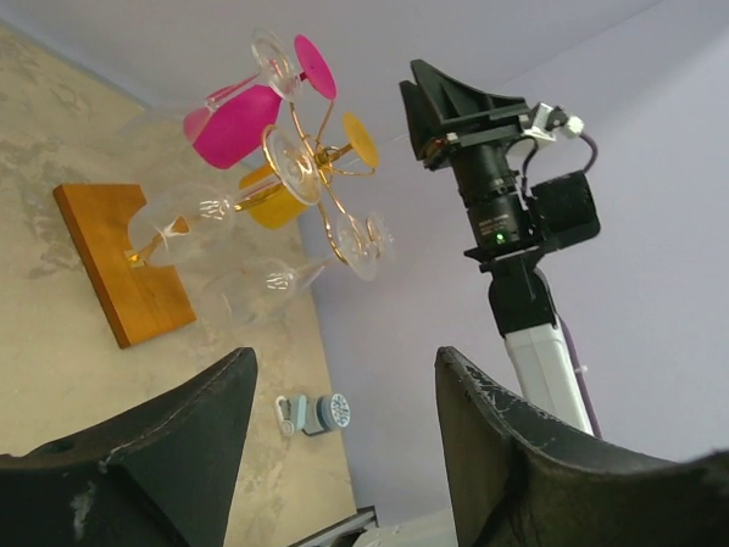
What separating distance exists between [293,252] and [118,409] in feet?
1.762

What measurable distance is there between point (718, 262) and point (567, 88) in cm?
41.8

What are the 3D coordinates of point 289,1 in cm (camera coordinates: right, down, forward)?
(-11.1, -40.4, 70.4)

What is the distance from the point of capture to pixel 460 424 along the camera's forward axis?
4.32 inches

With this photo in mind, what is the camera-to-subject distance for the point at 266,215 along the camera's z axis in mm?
618

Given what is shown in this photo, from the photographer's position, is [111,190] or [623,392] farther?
[623,392]

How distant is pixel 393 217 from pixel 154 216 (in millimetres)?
657

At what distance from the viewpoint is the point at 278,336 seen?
875 millimetres

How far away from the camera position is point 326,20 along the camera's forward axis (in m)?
0.747

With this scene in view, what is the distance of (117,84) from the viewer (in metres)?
0.753

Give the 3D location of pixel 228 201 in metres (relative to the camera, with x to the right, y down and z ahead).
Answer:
(-0.126, -0.067, 0.442)

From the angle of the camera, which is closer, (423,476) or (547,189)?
(547,189)

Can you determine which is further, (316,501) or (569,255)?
(569,255)

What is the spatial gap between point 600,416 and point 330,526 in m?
0.500

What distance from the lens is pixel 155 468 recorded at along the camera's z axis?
0.251ft

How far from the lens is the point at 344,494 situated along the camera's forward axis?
0.875 m

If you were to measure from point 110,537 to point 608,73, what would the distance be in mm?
1037

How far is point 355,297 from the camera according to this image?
1.029 meters

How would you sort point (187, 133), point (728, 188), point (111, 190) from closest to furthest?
1. point (187, 133)
2. point (111, 190)
3. point (728, 188)

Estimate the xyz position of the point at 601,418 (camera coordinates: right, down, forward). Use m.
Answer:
(0.404, 0.247, 0.794)

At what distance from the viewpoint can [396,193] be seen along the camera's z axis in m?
1.047

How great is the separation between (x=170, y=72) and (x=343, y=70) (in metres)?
0.292

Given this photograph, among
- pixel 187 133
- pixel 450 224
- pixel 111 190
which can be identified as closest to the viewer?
pixel 187 133
